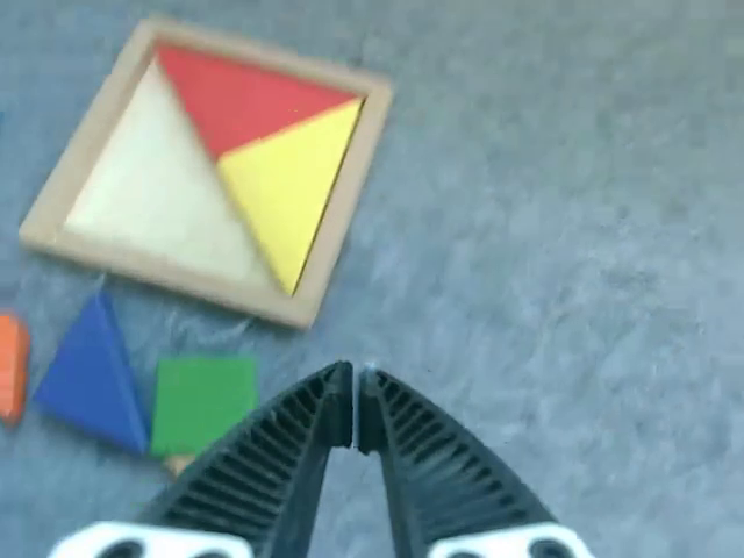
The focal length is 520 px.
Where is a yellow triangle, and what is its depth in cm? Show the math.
Pixel: (280, 177)
Edges: (220, 159), (327, 197)
Apparent size = sqrt((327 - 220)**2 + (197 - 159)**2) = 114 px
Physical size ~ 4.8 cm
Distance = focal length * physical size / apparent size = 520 * 4.8 / 114 = 21.9 cm
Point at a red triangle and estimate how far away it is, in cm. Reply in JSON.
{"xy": [238, 104], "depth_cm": 22.8}
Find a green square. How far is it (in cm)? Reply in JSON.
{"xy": [205, 395], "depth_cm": 18.8}
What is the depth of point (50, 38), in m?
0.245
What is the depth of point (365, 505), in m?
0.188
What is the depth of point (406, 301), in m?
0.212
